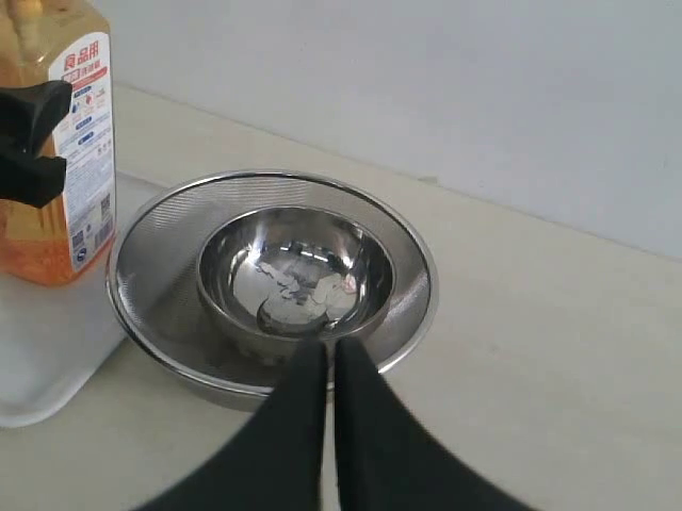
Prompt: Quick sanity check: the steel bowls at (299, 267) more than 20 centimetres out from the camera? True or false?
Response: true

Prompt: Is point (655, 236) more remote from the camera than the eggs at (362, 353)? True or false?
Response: I'd need a view that shows the eggs, and this one doesn't.

